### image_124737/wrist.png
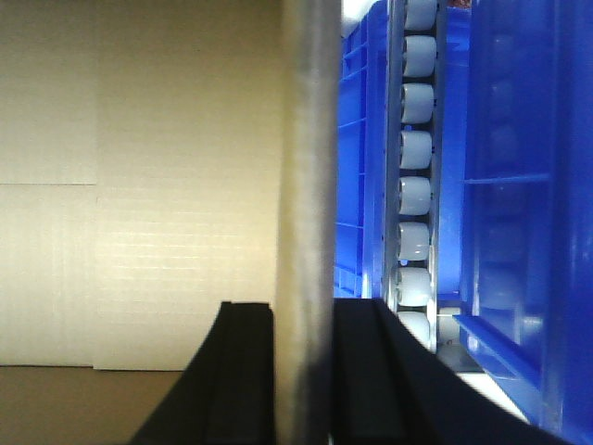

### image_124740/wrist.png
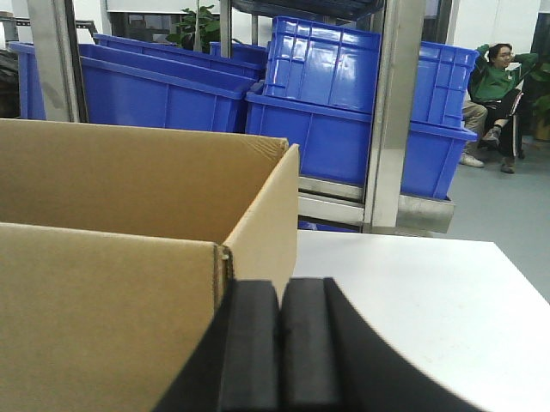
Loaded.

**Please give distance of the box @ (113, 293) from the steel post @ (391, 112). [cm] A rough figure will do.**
67

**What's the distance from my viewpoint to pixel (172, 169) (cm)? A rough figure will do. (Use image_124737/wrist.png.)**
31

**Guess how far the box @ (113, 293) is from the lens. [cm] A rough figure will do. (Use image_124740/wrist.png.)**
23

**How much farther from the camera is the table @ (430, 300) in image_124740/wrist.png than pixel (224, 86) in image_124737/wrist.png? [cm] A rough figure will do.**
32

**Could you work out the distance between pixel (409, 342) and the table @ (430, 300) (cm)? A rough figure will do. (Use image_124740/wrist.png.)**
11

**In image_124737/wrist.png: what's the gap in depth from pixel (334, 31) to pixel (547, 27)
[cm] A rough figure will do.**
14

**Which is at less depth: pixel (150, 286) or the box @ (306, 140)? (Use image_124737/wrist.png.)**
box @ (306, 140)

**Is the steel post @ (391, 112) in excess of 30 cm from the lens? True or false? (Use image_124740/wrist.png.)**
true

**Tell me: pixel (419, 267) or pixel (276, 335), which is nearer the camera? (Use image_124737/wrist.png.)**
pixel (276, 335)

